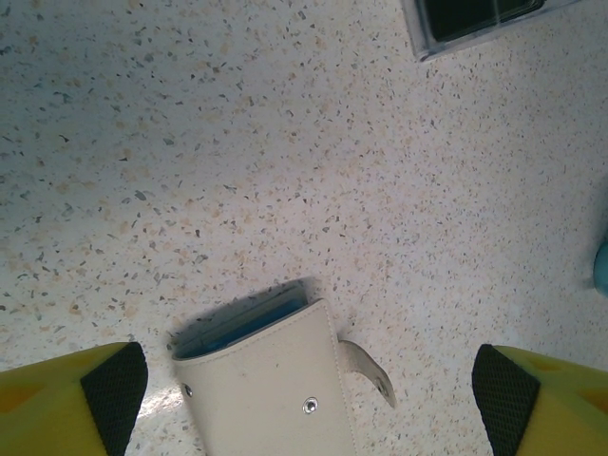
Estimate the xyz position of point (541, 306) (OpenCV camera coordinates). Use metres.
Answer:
(0.223, 0.074, 0.343)

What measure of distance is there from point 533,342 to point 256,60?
0.34 m

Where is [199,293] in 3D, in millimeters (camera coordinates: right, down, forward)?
(-49, 31, 173)

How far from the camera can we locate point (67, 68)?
0.14 metres

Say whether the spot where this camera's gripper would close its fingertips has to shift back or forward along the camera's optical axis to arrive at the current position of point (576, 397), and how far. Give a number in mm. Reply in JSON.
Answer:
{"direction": "back", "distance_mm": 29}

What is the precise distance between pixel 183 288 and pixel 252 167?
6.6cm

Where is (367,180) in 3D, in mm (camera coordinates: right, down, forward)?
(38, -28, 222)

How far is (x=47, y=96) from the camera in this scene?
5.40 inches

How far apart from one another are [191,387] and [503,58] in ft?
1.03

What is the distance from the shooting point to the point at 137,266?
0.516 ft

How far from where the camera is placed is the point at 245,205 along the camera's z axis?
0.596 ft

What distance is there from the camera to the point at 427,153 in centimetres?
24.8

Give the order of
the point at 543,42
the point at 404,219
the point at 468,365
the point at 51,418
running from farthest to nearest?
the point at 543,42, the point at 468,365, the point at 404,219, the point at 51,418

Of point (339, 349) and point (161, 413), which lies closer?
point (161, 413)

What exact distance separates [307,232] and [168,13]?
0.395 feet

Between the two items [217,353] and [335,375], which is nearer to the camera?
[217,353]

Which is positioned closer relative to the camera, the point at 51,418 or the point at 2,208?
the point at 51,418

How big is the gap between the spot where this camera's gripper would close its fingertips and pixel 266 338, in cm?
8.1

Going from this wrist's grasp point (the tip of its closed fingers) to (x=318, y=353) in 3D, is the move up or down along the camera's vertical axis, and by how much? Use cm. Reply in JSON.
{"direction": "down", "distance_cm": 3.0}

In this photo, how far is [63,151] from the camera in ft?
0.46

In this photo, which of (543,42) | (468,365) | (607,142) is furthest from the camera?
(607,142)

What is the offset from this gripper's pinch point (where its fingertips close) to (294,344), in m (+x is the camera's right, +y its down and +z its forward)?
(-0.006, 0.022, 0.085)

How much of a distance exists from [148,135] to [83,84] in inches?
1.17

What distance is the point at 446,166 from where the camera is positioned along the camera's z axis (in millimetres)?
259

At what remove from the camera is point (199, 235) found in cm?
17.1

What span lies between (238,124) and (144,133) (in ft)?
0.14

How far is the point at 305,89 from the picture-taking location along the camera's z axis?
195mm
